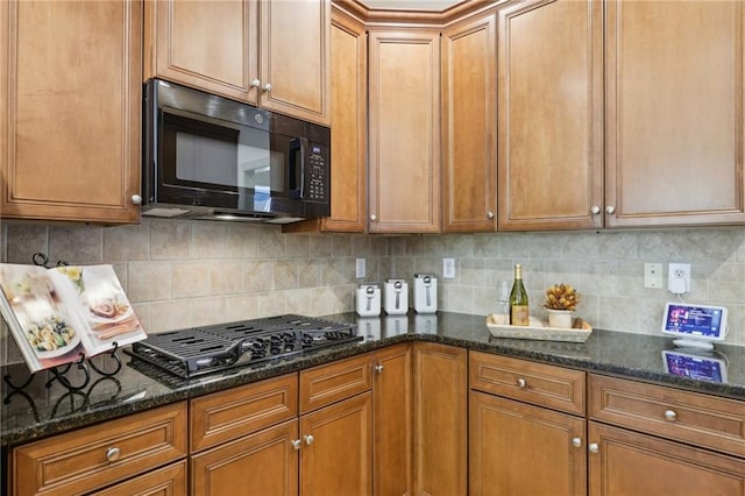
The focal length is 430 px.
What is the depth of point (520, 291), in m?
2.027
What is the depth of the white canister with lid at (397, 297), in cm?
253.7
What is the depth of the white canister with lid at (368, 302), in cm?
246.3
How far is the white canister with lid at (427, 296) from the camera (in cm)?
259.0
